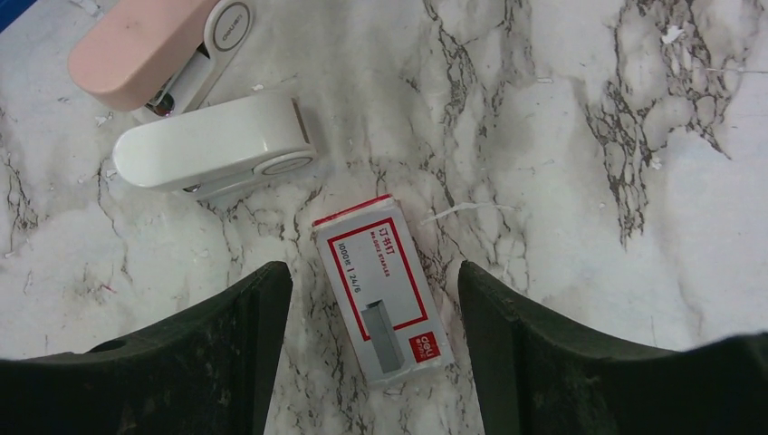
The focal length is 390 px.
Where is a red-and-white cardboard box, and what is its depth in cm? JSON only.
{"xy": [369, 257], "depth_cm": 15.5}
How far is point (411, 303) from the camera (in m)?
0.155
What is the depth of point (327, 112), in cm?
17.0
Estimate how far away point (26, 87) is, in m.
0.172
